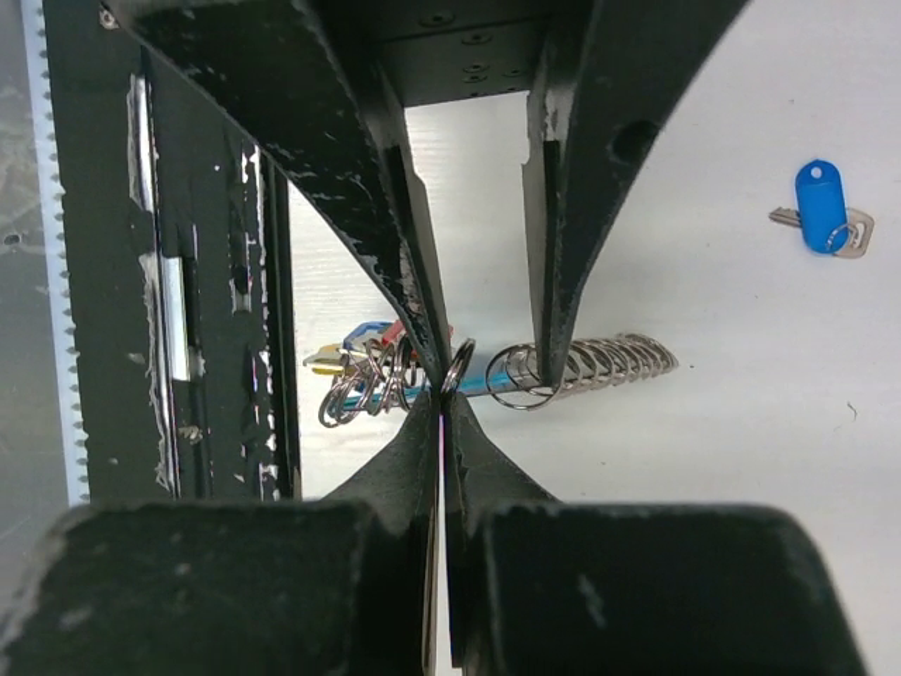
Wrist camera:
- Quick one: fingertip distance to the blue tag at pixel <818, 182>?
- 0.254 metres
